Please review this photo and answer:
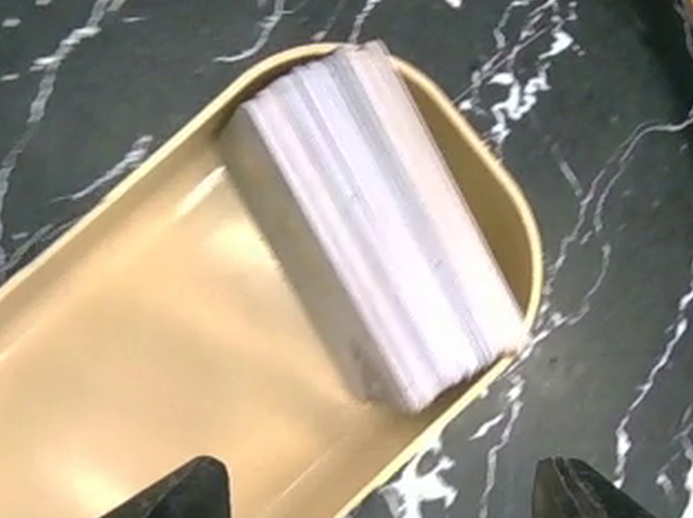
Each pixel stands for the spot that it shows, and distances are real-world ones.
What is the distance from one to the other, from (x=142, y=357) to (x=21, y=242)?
4.6 cm

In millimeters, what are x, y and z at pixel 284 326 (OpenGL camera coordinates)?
(-18, -21, -266)

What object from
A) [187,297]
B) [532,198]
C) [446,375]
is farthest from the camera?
[532,198]

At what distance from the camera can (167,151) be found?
0.22 metres

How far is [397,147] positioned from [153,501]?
121mm

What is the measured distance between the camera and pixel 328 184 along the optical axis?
0.21 meters

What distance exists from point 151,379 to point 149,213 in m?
0.05

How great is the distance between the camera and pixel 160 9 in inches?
10.47

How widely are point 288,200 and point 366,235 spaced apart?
2.2 cm

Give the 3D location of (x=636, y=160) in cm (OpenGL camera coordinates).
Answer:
(9.7, 3.3, -28.9)

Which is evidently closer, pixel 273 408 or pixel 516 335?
pixel 516 335

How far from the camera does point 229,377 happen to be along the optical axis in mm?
263

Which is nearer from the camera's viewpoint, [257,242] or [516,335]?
[516,335]

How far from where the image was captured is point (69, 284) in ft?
0.83

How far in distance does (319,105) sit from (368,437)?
10.2 centimetres

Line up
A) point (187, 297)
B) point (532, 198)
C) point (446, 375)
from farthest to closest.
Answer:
1. point (532, 198)
2. point (187, 297)
3. point (446, 375)

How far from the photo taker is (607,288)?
0.29 meters

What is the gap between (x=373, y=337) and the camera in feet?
0.70

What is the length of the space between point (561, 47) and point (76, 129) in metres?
0.15

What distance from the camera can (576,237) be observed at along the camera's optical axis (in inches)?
11.20

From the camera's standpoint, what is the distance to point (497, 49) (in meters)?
0.28

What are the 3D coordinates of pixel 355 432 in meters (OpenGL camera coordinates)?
(0.003, -0.054, -0.265)
